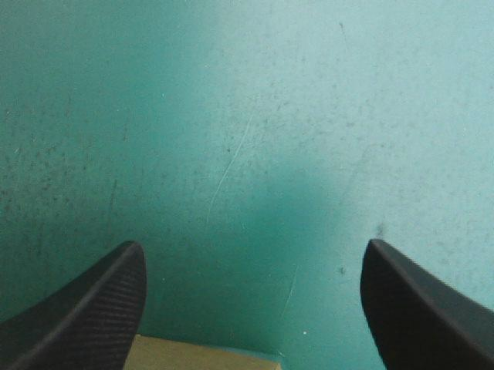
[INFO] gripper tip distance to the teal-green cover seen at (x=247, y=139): 0.16 m
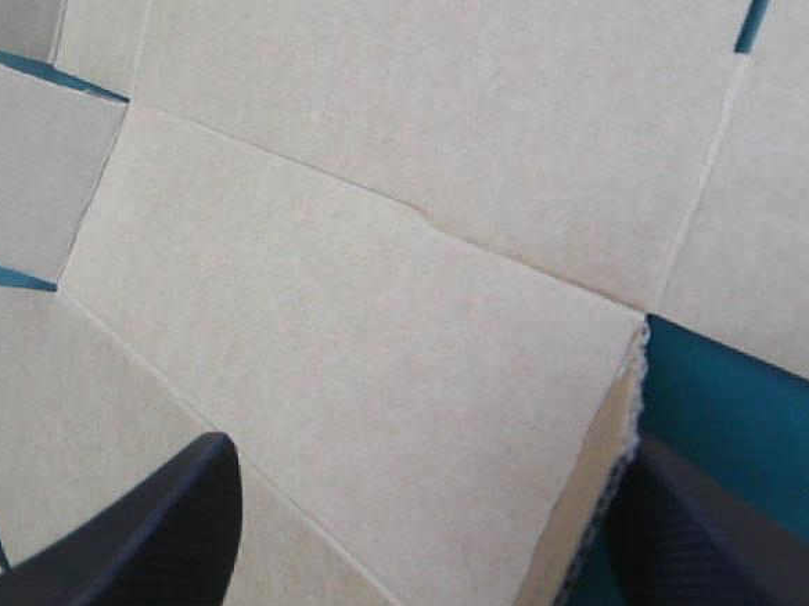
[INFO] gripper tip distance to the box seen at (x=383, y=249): 0.12 m
